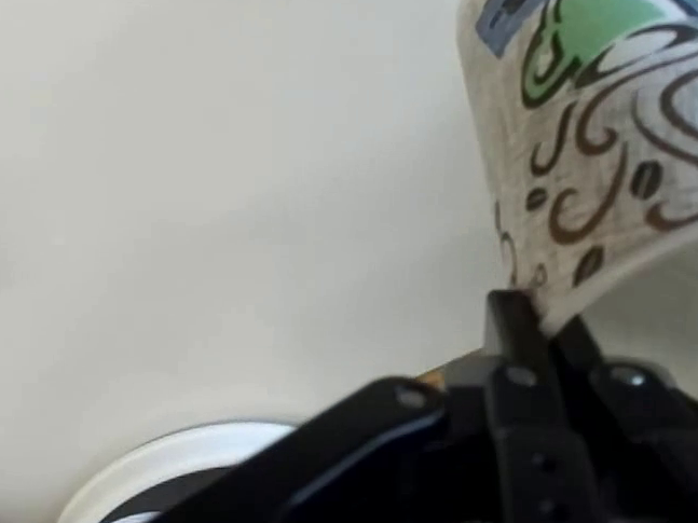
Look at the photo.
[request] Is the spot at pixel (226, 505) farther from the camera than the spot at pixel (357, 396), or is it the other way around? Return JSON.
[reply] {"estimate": "spot at pixel (357, 396)"}
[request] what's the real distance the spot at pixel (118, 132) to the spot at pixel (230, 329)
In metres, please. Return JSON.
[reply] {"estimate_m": 0.140}
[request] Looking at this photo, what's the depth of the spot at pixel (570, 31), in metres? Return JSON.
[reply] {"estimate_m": 0.168}
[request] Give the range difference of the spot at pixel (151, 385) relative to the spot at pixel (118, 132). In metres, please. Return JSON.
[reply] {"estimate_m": 0.094}
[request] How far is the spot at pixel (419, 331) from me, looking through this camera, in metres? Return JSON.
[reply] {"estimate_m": 0.513}
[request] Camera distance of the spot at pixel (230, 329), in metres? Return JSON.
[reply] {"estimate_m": 0.482}
